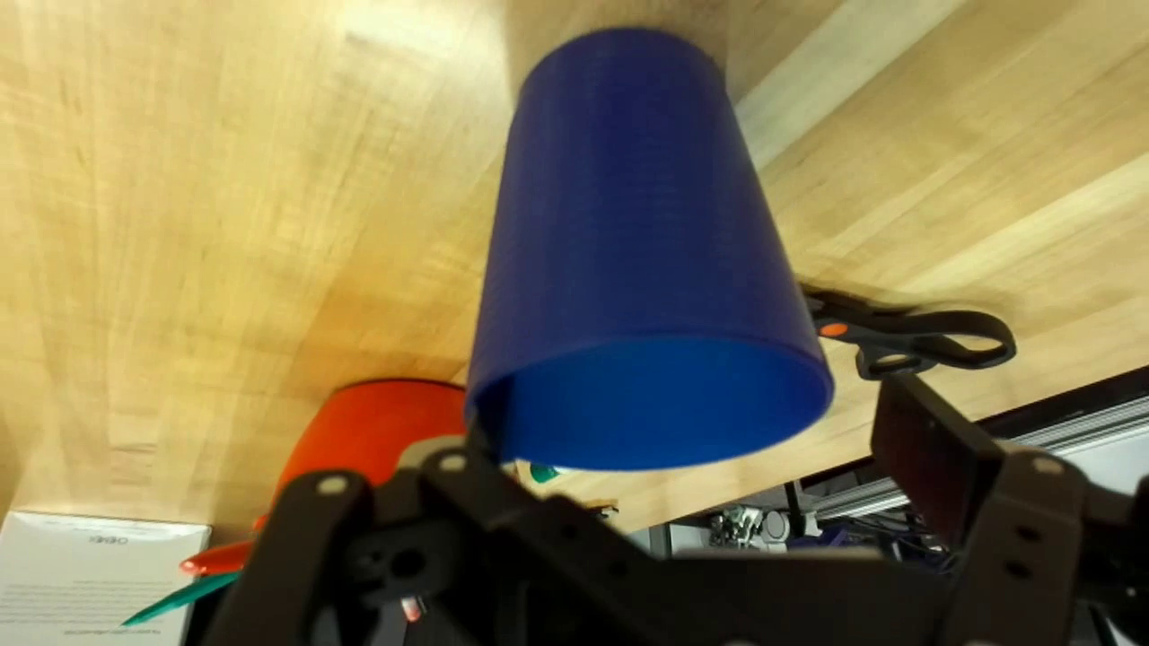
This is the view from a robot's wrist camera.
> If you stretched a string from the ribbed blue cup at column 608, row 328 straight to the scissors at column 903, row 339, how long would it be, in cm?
about 23.5 centimetres
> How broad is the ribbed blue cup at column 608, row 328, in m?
about 0.066 metres
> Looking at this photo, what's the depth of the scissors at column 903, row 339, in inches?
about 11.8 inches
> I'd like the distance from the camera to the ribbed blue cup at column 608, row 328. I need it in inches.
about 4.4 inches
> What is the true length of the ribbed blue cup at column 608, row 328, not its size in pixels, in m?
about 0.112 metres
